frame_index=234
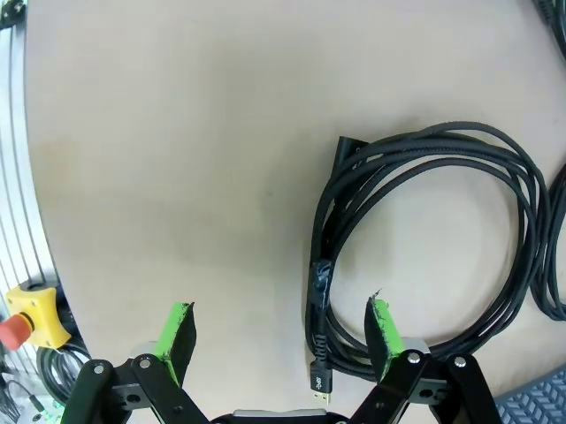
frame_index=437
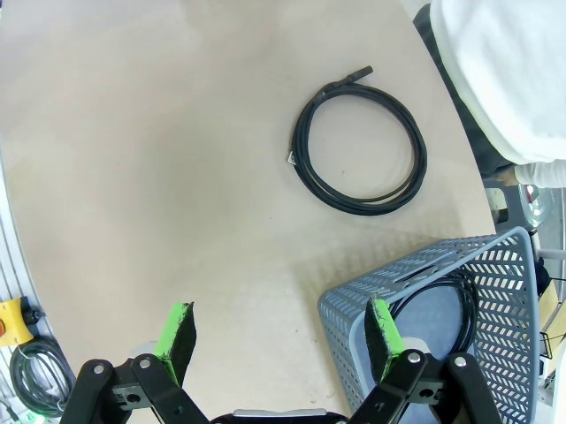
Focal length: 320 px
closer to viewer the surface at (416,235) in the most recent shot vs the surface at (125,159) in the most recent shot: The surface at (125,159) in the most recent shot
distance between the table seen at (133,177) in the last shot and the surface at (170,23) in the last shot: 200 millimetres
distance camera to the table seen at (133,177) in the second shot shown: 318 millimetres
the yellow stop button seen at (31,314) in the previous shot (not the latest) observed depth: 289 millimetres
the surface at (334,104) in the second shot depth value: 360 millimetres
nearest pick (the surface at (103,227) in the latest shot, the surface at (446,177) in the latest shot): The surface at (103,227) in the latest shot
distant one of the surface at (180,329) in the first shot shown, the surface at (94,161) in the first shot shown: The surface at (94,161) in the first shot shown
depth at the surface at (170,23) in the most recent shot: 328 millimetres
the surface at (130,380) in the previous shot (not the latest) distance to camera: 84 millimetres
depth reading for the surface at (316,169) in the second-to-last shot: 172 millimetres
